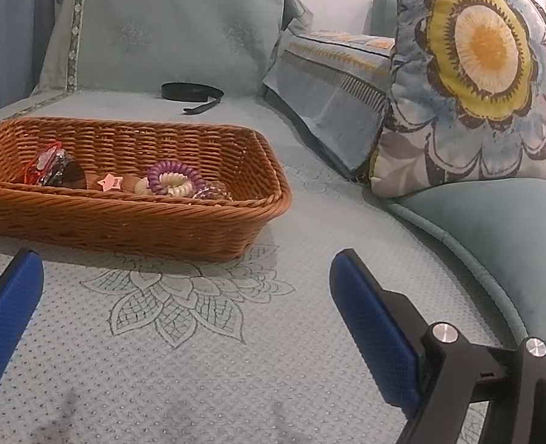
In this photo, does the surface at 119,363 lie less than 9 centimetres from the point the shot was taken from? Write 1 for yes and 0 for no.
0
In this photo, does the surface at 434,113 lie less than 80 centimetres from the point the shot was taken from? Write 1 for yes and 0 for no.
1
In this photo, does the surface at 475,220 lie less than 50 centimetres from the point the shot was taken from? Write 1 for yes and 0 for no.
1
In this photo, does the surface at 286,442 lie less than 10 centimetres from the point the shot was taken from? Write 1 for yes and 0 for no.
0
